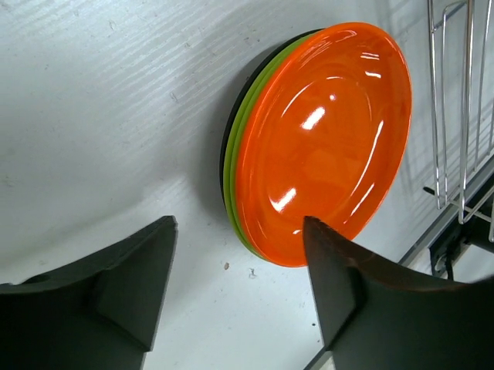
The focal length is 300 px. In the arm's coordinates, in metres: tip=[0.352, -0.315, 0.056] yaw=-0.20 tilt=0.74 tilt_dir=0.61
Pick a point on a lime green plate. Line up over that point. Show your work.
Lime green plate: pixel (231, 183)
Going straight down, the gripper lands at: (221, 209)
Error right in the picture ≈ 0.003 m
Error up in the picture ≈ 0.017 m
Picture right, in the arm's axes = (cos(yaw), sin(yaw)) = (cos(-0.20), sin(-0.20)) = (0.980, -0.199)
Picture up, in the arm's axes = (-sin(yaw), cos(yaw)) = (0.199, 0.980)
Move = error right · picture right + error up · picture up = 0.003 · (0.980, -0.199) + 0.017 · (0.199, 0.980) = (0.006, 0.016) m
Target = tip + move = (0.352, -0.315) + (0.006, 0.016) = (0.358, -0.299) m
Length of the move = √(0.006² + 0.016²) = 0.017 m
Lined up before moving (within 0.02 m)? 0.017 < 0.02, so yes
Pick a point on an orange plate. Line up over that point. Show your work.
Orange plate: pixel (323, 139)
Going straight down, the gripper lands at: (221, 209)
Error right in the picture ≈ 0.083 m
Error up in the picture ≈ 0.027 m
Picture right, in the arm's axes = (cos(yaw), sin(yaw)) = (cos(-0.20), sin(-0.20)) = (0.980, -0.199)
Picture up, in the arm's axes = (-sin(yaw), cos(yaw)) = (0.199, 0.980)
Move = error right · picture right + error up · picture up = 0.083 · (0.980, -0.199) + 0.027 · (0.199, 0.980) = (0.087, 0.010) m
Target = tip + move = (0.352, -0.315) + (0.087, 0.010) = (0.439, -0.305) m
Length of the move = √(0.087² + 0.010²) = 0.088 m
Lined up before moving (within 0.02 m)? 0.088 ≥ 0.02, so no
